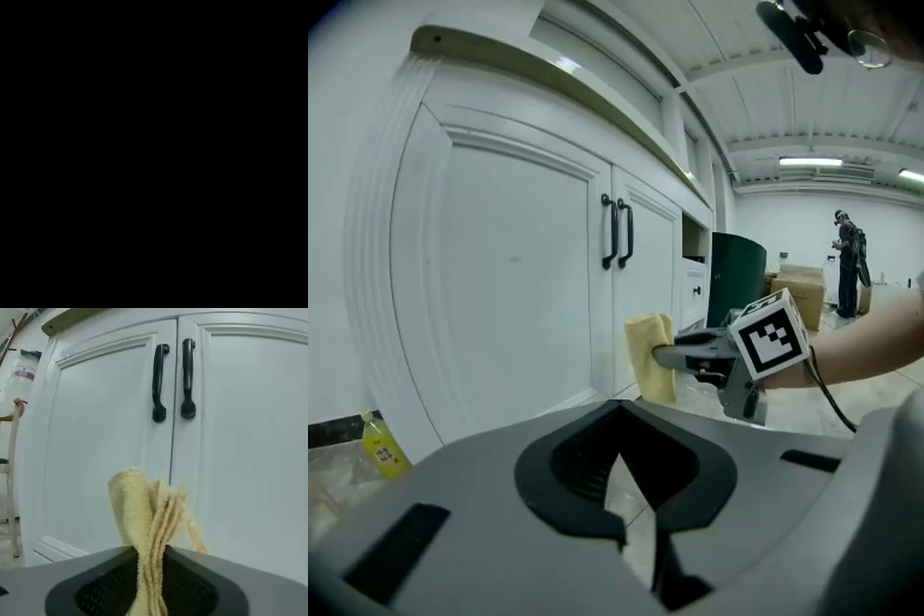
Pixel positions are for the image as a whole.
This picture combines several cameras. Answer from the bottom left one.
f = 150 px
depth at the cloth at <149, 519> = 9.9 cm
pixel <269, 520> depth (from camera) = 14.8 cm
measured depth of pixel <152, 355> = 21.1 cm
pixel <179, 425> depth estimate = 18.9 cm
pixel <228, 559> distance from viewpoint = 15.7 cm
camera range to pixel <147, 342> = 21.4 cm
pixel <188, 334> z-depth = 19.4 cm
